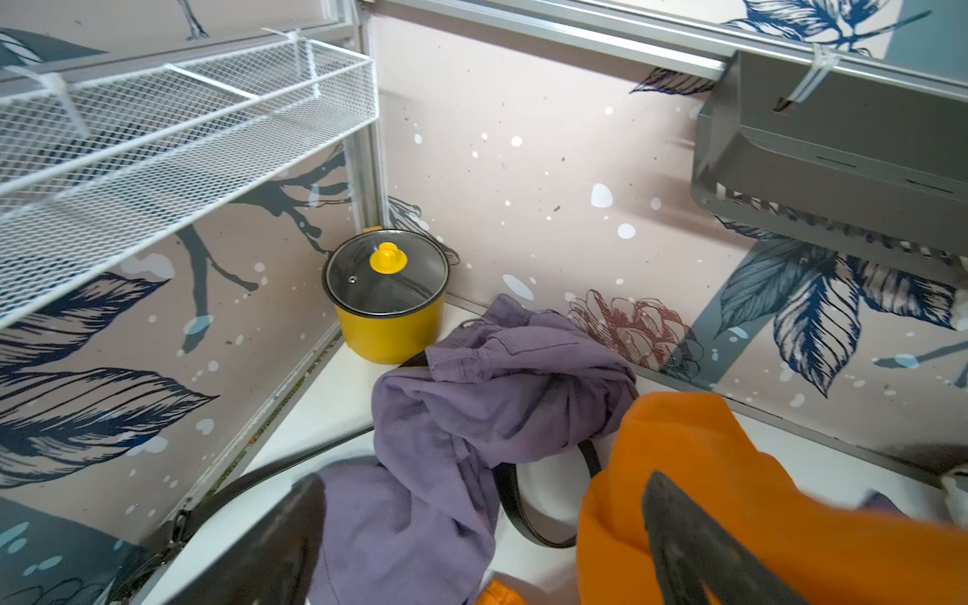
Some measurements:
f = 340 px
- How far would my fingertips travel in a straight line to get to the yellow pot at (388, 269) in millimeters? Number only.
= 394
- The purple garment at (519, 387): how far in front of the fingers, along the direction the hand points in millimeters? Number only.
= 252
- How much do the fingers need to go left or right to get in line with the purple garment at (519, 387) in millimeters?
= right 45
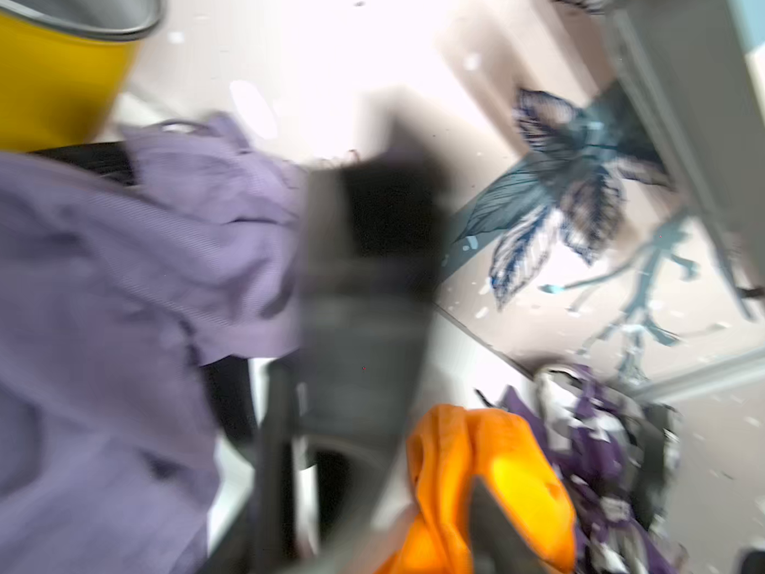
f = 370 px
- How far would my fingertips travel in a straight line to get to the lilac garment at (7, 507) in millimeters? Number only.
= 182
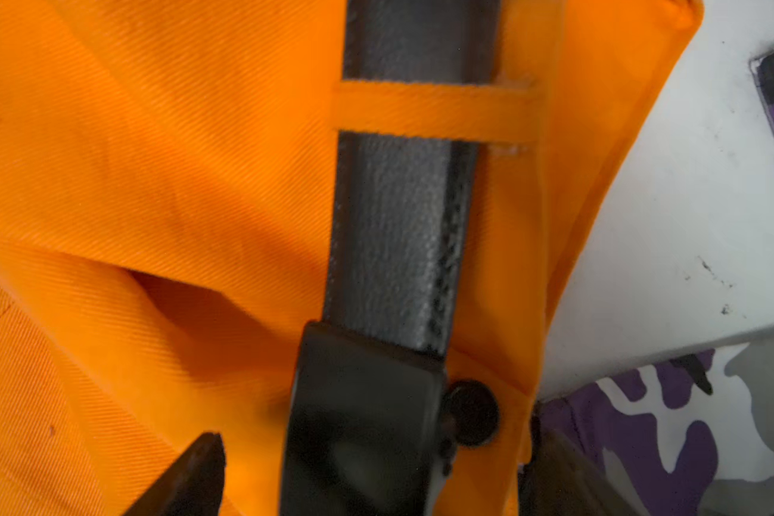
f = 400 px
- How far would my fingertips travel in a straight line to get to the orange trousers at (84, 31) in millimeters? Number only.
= 107
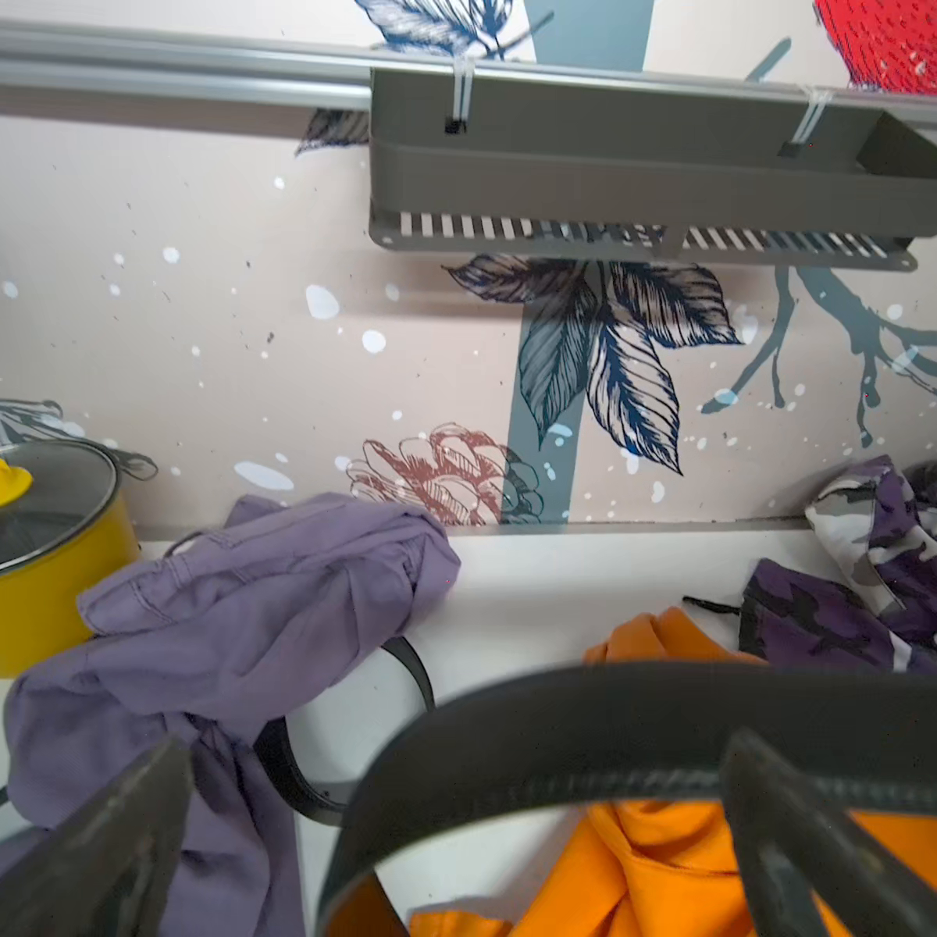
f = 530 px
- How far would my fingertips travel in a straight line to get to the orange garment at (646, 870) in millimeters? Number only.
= 283
